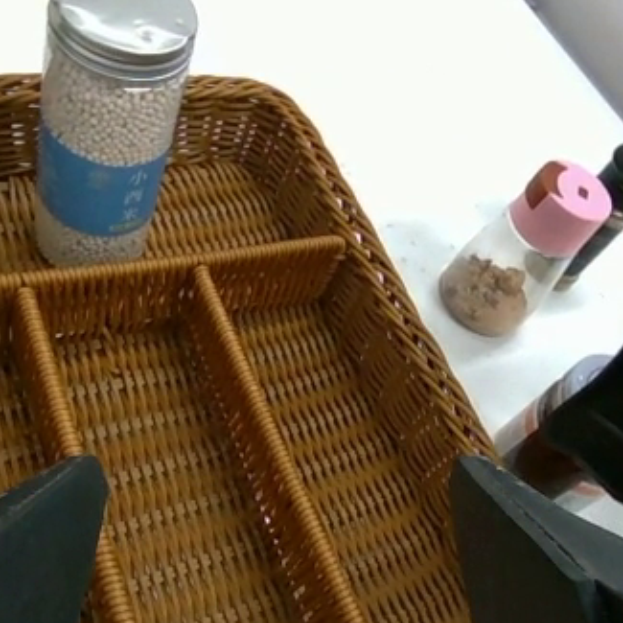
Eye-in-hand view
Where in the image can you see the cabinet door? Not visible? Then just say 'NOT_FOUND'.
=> NOT_FOUND
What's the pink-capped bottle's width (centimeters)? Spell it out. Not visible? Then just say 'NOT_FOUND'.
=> five centimetres
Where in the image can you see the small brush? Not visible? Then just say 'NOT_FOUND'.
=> NOT_FOUND
